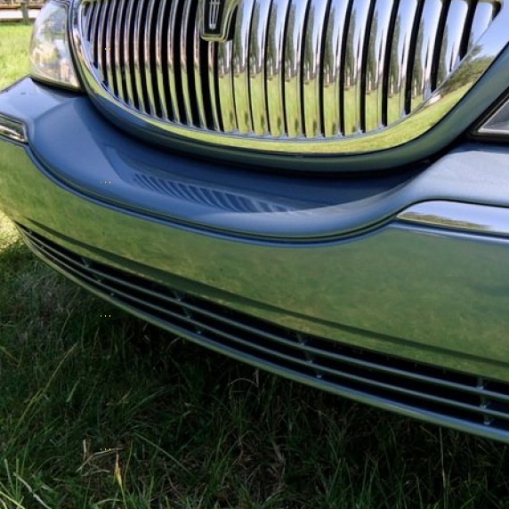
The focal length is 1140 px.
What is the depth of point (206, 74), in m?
2.35
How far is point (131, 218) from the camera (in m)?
2.26
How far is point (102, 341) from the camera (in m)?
2.95
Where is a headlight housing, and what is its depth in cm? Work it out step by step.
Pixel: (52, 47)
Edge pixels: (48, 0), (56, 84)
Span in pixels = sqrt((56 - 48)**2 + (84 - 0)**2) = 84 px
Actual span ~ 20.0 cm
Depth = focal length * actual span / span in pixels = 1140 * 20.0 / 84 = 271.4 cm
